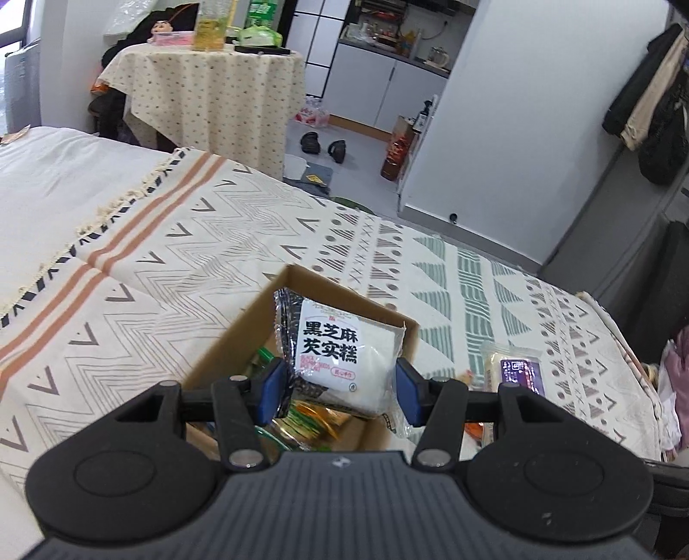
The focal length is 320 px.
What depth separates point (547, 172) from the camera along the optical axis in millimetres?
1297

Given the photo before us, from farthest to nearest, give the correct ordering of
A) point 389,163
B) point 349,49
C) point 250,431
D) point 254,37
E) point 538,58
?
1. point 349,49
2. point 389,163
3. point 538,58
4. point 254,37
5. point 250,431

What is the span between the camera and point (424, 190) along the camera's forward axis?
158.3cm

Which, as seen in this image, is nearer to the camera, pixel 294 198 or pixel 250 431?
pixel 250 431

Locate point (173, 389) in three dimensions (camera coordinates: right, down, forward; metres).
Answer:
(-0.052, 0.032, 0.087)

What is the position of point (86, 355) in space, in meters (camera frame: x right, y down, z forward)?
(-0.292, 0.078, 0.277)

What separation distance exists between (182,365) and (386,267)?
0.36 m

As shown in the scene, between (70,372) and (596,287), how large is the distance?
173.3 centimetres

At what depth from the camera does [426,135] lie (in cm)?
142.6

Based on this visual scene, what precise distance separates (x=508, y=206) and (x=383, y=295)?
4.466 ft

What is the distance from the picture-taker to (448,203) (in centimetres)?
158.1

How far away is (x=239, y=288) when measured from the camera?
1.376ft

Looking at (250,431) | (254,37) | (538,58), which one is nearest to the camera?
(250,431)

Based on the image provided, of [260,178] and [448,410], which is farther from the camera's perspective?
[260,178]

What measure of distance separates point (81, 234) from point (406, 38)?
2963mm

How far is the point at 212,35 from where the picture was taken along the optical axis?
21.02 inches

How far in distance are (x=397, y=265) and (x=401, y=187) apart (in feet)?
4.28

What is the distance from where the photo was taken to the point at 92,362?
0.903 feet

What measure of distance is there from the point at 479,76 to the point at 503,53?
0.565ft

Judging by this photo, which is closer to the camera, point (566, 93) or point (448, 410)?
point (448, 410)

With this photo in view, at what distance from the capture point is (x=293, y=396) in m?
0.13

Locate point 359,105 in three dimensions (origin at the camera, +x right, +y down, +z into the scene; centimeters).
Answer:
(15.8, -149.5, 234.0)

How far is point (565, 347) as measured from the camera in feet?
1.68
